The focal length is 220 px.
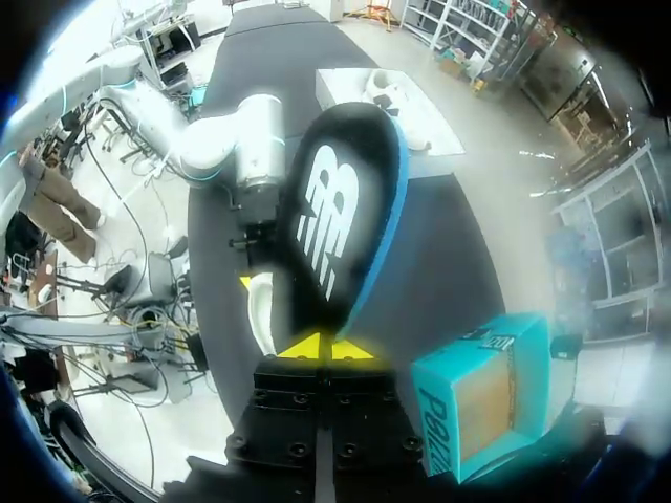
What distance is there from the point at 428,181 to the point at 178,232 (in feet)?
4.684

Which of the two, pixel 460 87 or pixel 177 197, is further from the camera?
pixel 460 87

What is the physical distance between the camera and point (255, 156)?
0.346 m

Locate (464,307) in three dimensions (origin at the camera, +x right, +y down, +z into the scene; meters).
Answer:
(0.312, 0.122, 0.425)

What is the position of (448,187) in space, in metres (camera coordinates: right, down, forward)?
(0.313, -0.175, 0.499)

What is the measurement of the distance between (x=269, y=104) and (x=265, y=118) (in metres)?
0.039

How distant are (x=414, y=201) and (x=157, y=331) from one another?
1.309m

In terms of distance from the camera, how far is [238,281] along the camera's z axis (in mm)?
420

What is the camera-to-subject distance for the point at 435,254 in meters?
0.452

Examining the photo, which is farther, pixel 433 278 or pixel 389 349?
pixel 433 278

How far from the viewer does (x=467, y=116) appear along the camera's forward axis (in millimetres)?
1718

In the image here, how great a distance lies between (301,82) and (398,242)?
62.2 centimetres

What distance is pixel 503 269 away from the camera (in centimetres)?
132.8

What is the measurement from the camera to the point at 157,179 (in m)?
1.305

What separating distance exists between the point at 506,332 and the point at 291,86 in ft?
2.899

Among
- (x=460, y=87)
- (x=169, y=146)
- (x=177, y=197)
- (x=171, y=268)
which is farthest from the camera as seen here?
(x=460, y=87)

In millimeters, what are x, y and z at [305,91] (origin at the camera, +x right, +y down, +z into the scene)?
(-72, -519, 567)

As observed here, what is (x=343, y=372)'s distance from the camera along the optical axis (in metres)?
0.079

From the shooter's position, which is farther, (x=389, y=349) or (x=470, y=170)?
(x=470, y=170)

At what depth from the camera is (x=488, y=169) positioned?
5.082 feet

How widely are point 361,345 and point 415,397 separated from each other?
0.182 meters

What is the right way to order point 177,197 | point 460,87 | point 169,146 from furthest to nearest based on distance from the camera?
1. point 460,87
2. point 177,197
3. point 169,146

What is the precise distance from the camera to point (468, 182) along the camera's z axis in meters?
1.491
